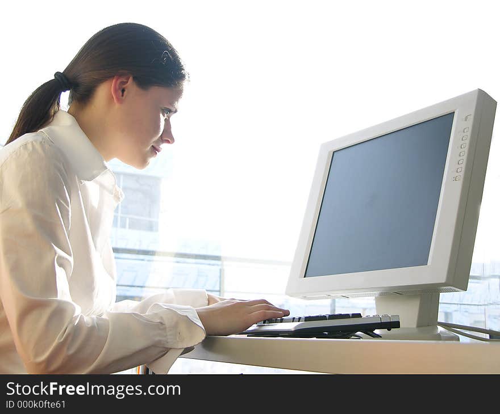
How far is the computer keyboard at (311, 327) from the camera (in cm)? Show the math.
Endpoints: (245, 330), (400, 326)
Real span ≈ 18.7 cm
Span in the image = √((400 - 245)² + (330 - 326)²) = 155 px
Focal length ≈ 510 px
Depth = focal length × real span / span in the image = 510 × 18.7 / 155 = 61.5 cm
